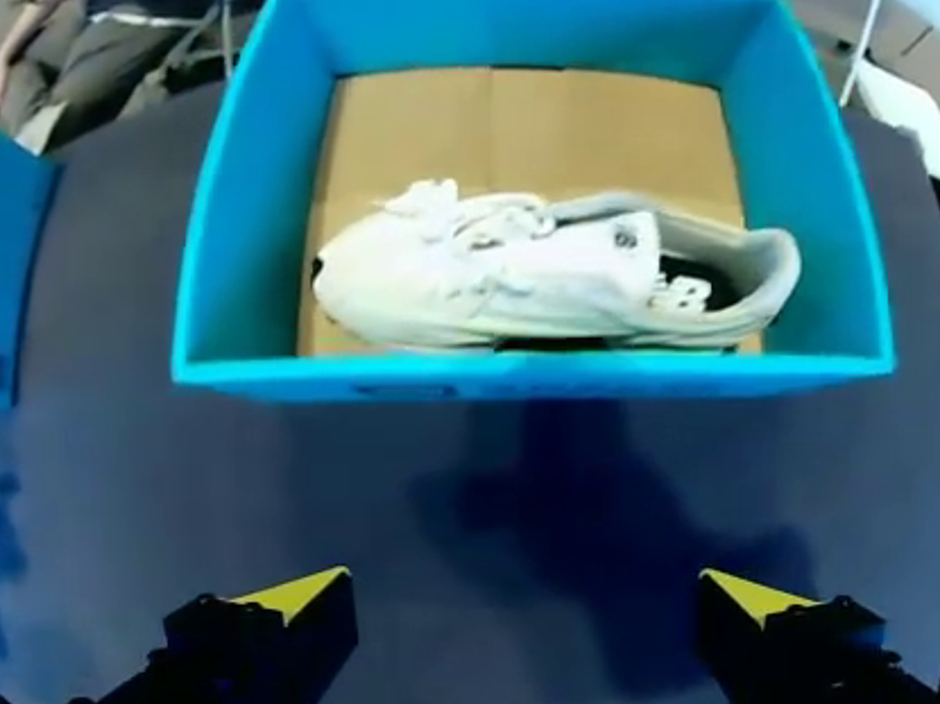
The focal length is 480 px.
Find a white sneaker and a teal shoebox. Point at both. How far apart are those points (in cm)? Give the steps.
White sneaker: at (436, 272), depth: about 24.7 cm
Teal shoebox: at (445, 5), depth: about 26.3 cm
Difference across the image: about 23.0 cm
Depth difference = 26.3 - 24.7 = 1.6 cm
Straight-line distance = sqrt(difference across the image^2 + depth difference^2) = sqrt(23.0^2 + 1.6^2) = 23.1 cm
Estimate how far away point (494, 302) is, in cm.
24.6
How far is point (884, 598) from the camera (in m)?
0.34
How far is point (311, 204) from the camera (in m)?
0.33
